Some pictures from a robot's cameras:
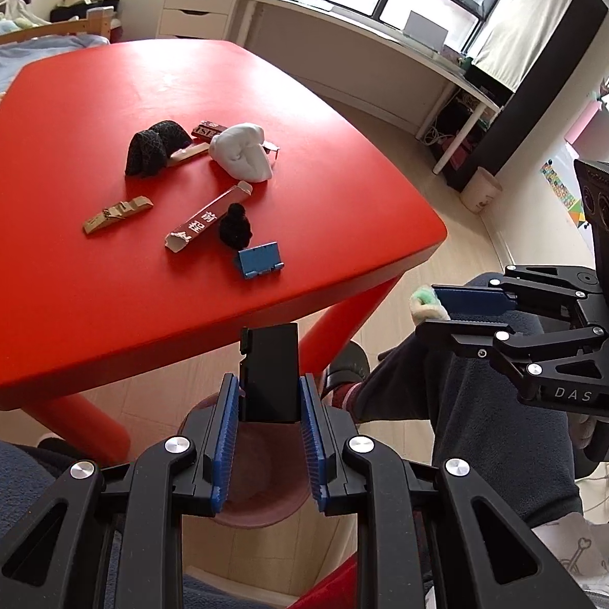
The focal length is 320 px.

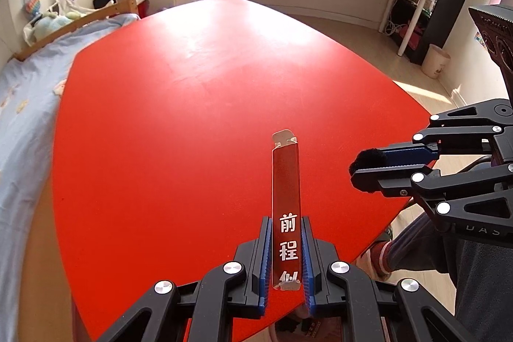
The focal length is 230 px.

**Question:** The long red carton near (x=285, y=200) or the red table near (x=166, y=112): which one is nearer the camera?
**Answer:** the long red carton

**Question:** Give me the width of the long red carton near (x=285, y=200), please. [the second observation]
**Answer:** 1.5 cm

